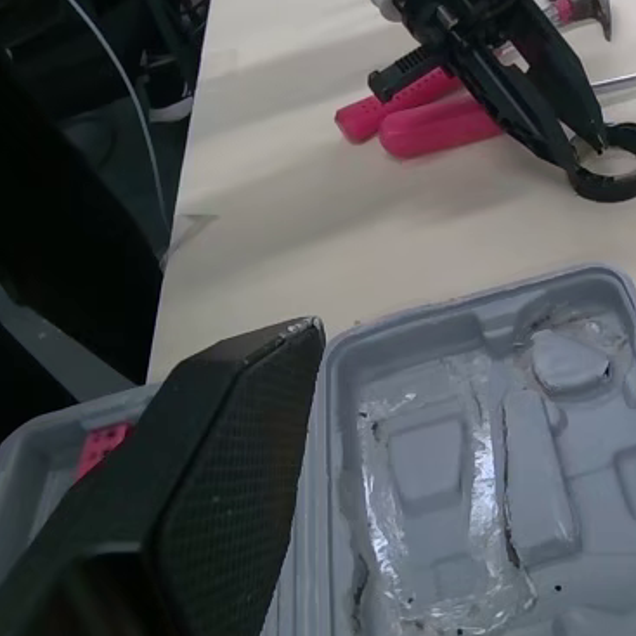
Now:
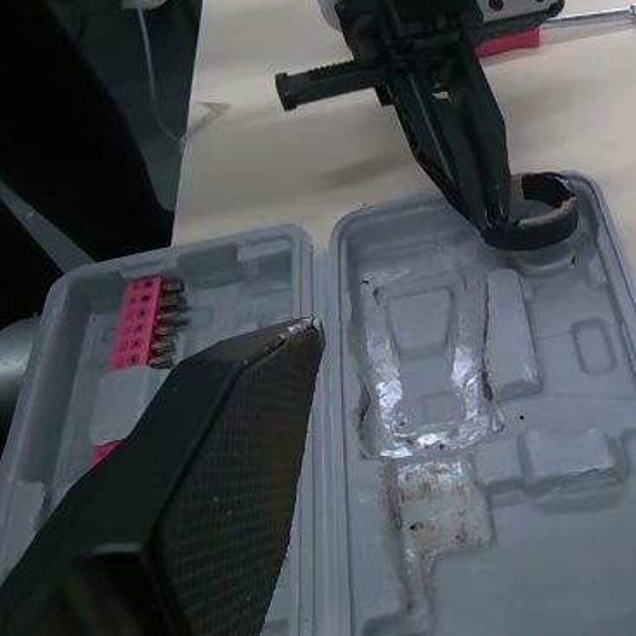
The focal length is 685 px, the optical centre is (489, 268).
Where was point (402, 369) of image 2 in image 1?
[408, 527]
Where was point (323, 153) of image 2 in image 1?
[314, 261]
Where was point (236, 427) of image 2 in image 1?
on the gripper
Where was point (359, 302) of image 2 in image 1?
[354, 442]
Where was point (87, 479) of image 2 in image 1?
on the gripper
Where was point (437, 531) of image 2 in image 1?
out of view
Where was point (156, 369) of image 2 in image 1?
hidden
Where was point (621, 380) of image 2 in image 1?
out of view
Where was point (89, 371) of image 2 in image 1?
hidden
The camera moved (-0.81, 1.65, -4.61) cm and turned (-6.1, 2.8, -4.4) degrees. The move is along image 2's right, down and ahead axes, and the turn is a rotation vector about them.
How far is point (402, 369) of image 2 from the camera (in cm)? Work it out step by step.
In image 1: (408, 527)
Lens distortion: small
With the camera's turn undone = (408, 527) rotated by (6.1, -2.8, 4.4) degrees = (361, 440)
Parallax in y = 440 - 369 = 71 px
Pixels from centre = 440 - 268 = 172 px
Depth = (focal length × move down - pixels from centre × move ahead) / parallax = (685 × 1.65 - 172 × (-4.61)) / 71 = (1130.25 - (-792.92)) / 71 = 1923.17 / 71 = 27.1 cm
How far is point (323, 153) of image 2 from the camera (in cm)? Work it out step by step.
In image 1: (314, 261)
Lens distortion: small
With the camera's turn undone = (314, 261) rotated by (6.1, -2.8, 4.4) degrees = (280, 172)
Parallax in x = 280 - 323 = -43 px
Pixels from centre = 280 - 489 = -209 px
Depth = (focal length × move right - pixels from centre × move ahead) / parallax = (685 × (-0.81) - (-209) × (-4.61)) / (-43) = (-554.85 - 963.49) / (-43) = -1518.34 / (-43) = 35.3 cm
